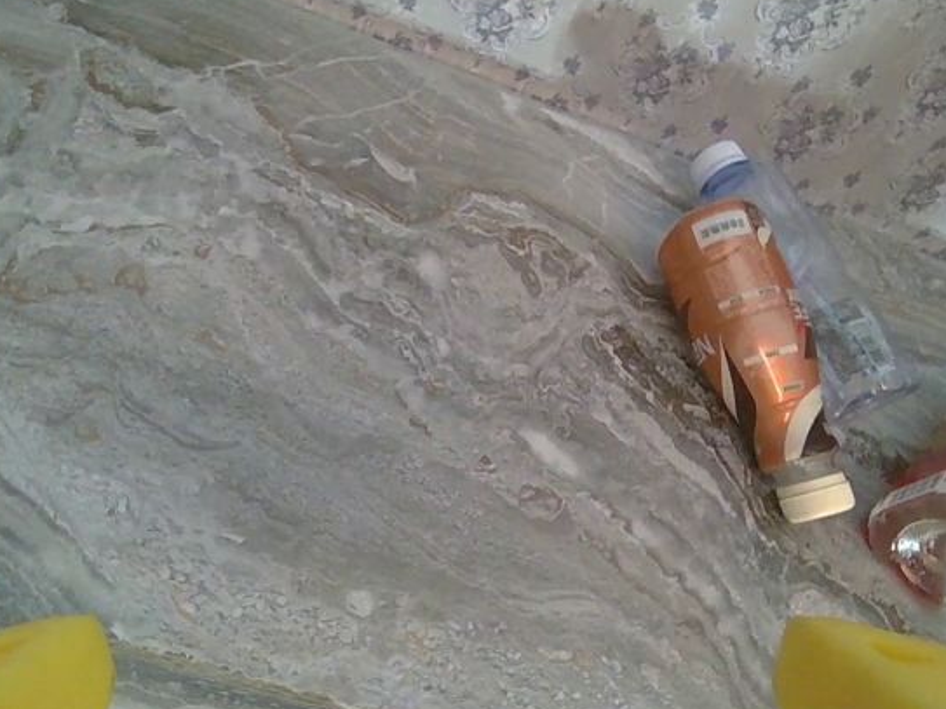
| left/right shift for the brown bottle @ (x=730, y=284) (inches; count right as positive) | 5.7 |
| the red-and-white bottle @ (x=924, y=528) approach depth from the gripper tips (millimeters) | 200 |
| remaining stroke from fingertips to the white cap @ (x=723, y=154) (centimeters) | 37.2 |
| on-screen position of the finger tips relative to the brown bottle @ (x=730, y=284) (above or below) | below |
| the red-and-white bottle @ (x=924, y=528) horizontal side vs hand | right |
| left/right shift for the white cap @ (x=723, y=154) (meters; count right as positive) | 0.173 |
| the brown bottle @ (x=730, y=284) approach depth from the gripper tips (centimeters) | 26.4 |
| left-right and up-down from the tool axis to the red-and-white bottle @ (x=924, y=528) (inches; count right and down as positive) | 9.2, 4.9 |
